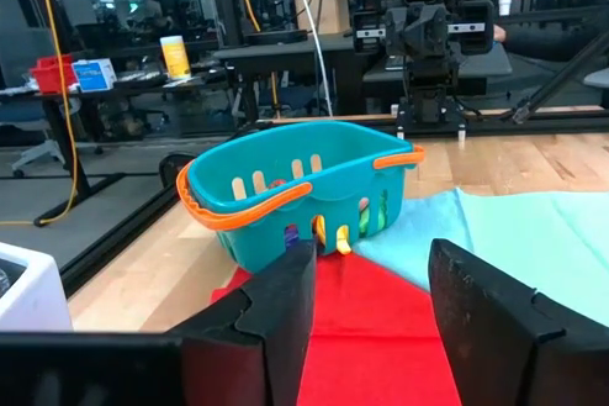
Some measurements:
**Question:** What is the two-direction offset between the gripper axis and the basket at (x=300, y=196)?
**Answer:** left: 1.7 in and down: 2.6 in

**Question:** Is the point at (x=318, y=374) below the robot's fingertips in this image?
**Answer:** yep

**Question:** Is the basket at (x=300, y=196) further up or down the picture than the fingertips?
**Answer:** up

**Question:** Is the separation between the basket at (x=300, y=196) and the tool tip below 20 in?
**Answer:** yep

